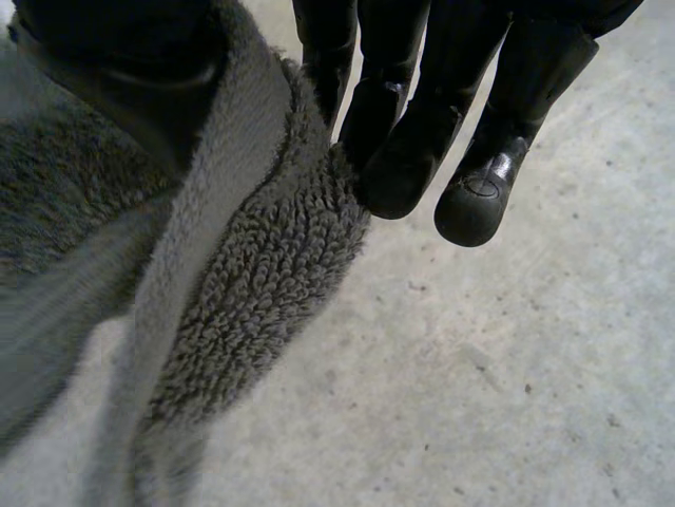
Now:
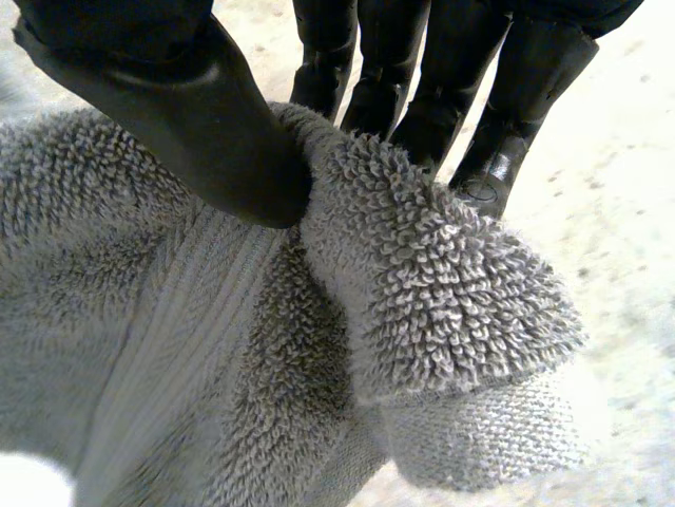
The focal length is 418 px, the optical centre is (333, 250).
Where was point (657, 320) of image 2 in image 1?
[595, 437]
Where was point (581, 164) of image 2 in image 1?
[524, 286]
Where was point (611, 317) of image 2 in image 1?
[553, 433]
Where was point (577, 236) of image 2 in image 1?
[521, 352]
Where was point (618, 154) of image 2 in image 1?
[556, 280]
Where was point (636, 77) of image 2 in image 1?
[568, 214]
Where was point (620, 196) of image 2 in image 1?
[558, 318]
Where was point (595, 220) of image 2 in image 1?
[537, 338]
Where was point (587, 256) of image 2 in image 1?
[531, 372]
